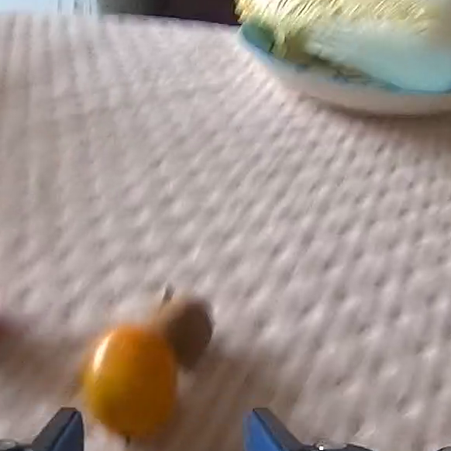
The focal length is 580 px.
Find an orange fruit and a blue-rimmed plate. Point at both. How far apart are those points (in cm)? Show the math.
Orange fruit: at (132, 365), depth: about 18.4 cm
Blue-rimmed plate: at (317, 81), depth: about 35.9 cm
Gap in the image plane: about 19.5 cm
Depth gap = 35.9 - 18.4 = 17.5 cm
Straight-line distance = sqrt(gap in the image plane^2 + depth gap^2) = sqrt(19.5^2 + 17.5^2) = 26.2 cm
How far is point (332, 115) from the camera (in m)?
0.370
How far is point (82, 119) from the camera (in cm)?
38.0
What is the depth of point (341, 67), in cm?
40.4
